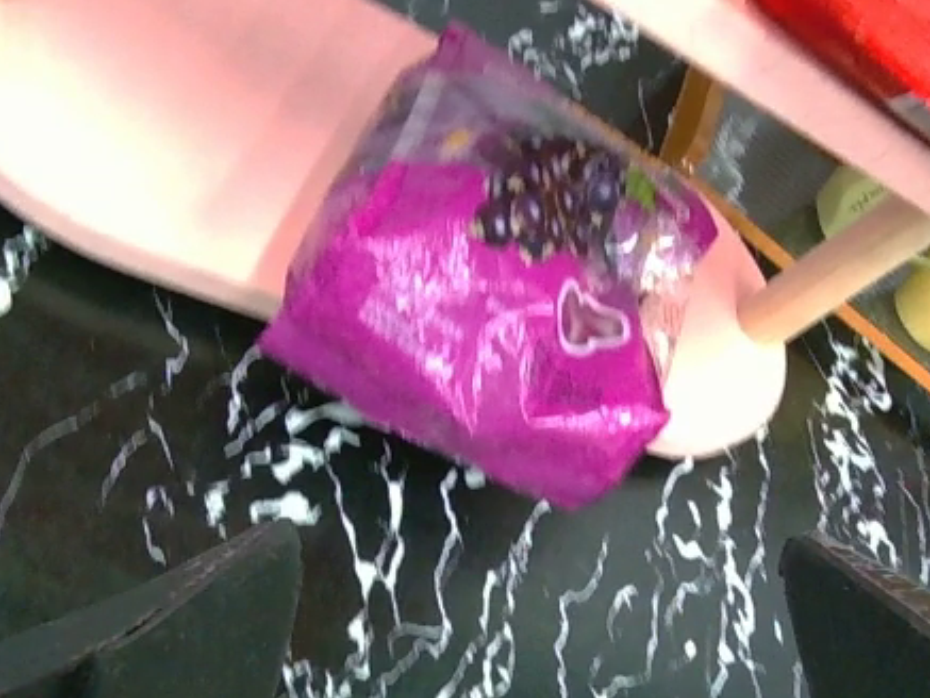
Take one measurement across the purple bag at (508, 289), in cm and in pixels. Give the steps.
Actual size: about 12.8 cm
Edges: (417, 441), (601, 135)
Apparent size = sqrt((601 - 417)^2 + (441 - 135)^2) = 357 px
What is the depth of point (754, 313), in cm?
42.7
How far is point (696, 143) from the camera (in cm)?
46.7
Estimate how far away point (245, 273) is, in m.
0.285
